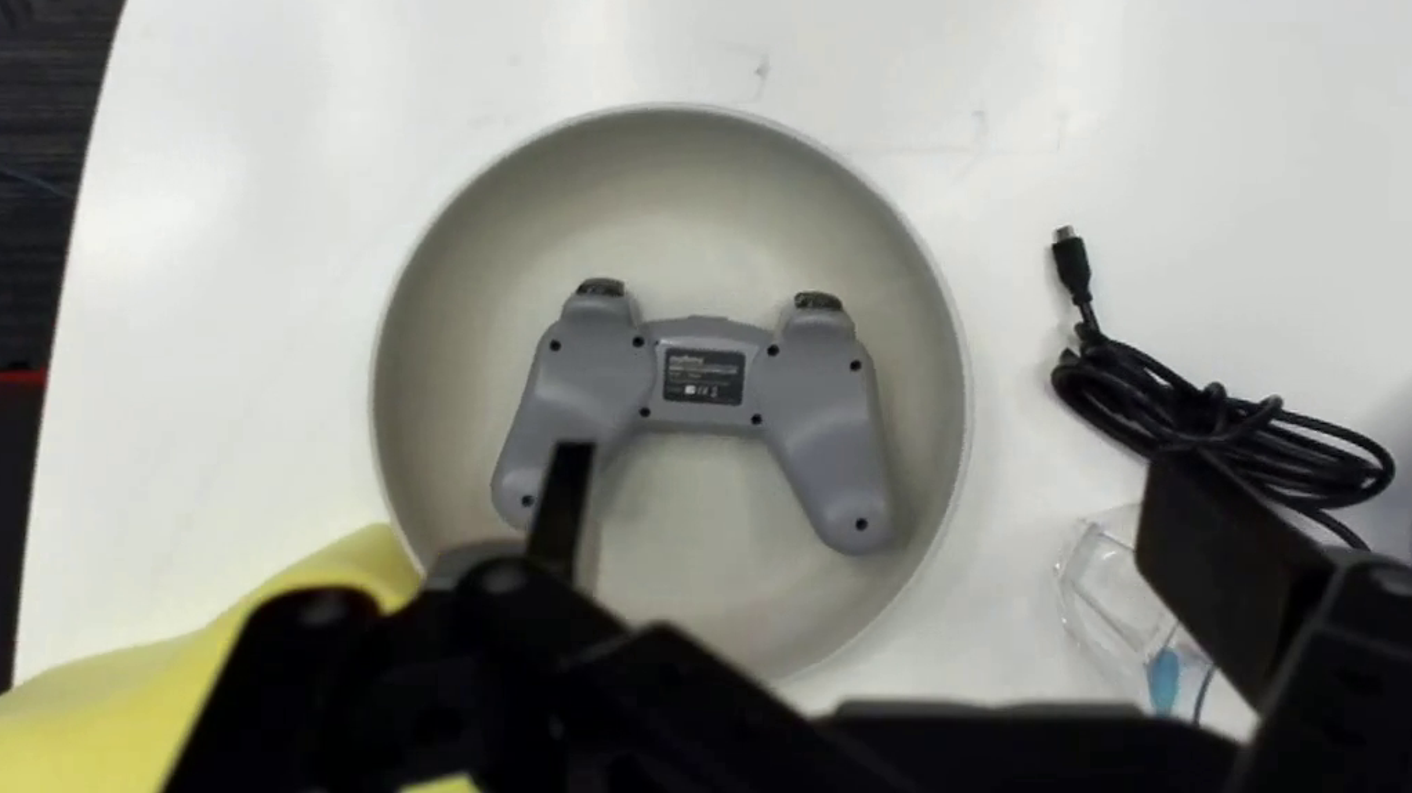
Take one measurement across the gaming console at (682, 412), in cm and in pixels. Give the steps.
Actual span ≈ 13.5 cm
Opposite edges: (520, 400), (881, 427)
Span in the image = √((881 − 520)² + (427 − 400)²) = 362 px
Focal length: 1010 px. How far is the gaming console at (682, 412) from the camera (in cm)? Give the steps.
Depth = focal length × actual span / span in the image = 1010 × 13.5 / 362 = 37.7 cm
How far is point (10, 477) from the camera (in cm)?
75.2
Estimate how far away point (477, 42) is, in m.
0.414
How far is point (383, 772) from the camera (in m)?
0.111
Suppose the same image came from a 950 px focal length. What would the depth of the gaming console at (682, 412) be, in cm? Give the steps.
Depth = focal length × actual span / span in the image = 950 × 13.5 / 362 = 35.4 cm
